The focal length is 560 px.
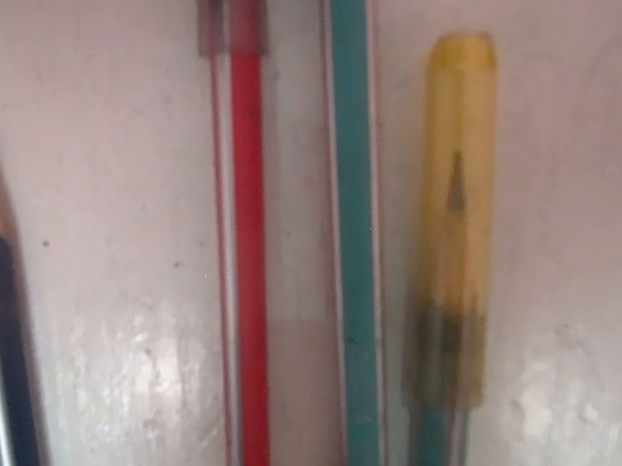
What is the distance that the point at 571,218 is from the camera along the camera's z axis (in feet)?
0.276

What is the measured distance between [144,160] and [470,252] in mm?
51

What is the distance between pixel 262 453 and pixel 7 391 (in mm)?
47

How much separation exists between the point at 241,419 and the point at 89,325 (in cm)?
3.0

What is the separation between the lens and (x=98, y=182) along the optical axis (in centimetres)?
8.8

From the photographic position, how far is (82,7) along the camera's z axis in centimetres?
8.2

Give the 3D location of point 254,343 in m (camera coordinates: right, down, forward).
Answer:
(-0.010, 0.016, 0.089)

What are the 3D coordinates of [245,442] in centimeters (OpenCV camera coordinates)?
(-1.1, 3.2, 9.2)

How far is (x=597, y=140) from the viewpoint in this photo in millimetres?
82

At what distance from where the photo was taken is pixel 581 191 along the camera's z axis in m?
0.083

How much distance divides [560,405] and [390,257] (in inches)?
1.32

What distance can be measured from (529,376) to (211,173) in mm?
57

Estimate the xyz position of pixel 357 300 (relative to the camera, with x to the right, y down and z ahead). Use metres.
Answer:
(0.006, 0.010, 0.086)

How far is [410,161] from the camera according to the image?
8.4cm

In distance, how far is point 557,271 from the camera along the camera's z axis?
8.6 centimetres

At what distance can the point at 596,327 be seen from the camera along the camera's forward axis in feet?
0.285

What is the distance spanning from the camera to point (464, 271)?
0.081 metres
